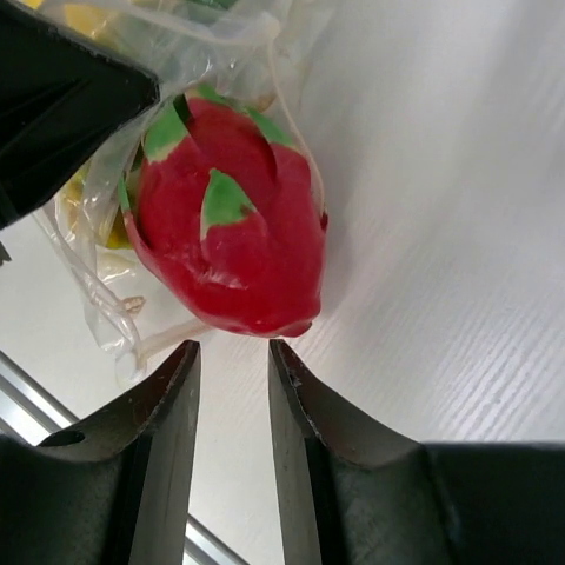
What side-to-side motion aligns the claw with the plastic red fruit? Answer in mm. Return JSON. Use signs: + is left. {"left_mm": 4}
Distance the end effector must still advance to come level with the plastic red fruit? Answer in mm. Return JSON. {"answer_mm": 59}
